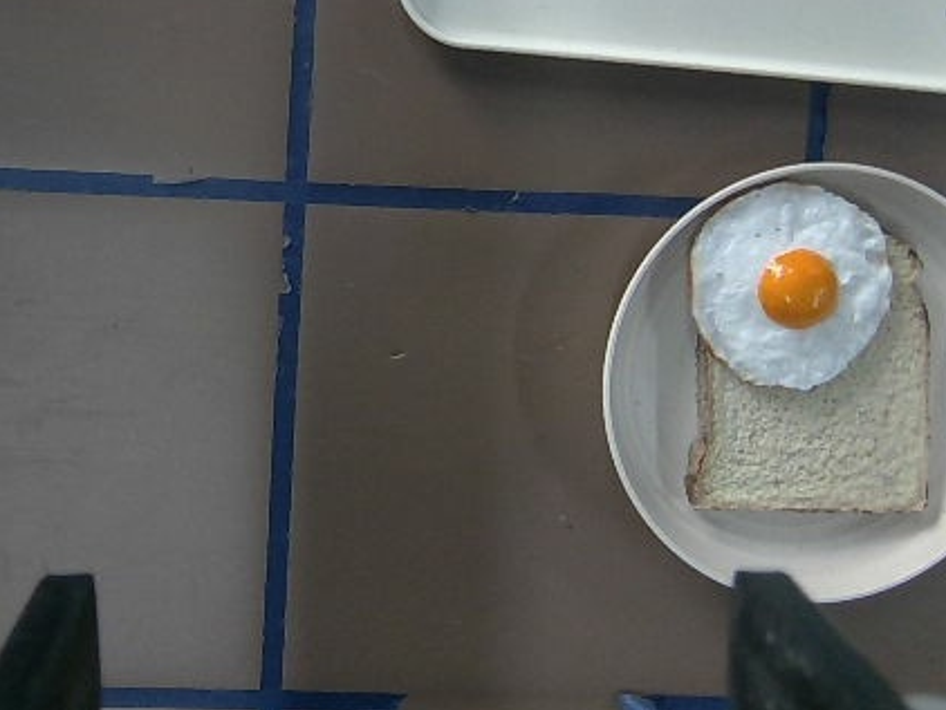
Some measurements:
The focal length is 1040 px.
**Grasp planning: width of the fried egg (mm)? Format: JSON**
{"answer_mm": 88}

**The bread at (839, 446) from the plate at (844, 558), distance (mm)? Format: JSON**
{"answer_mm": 54}

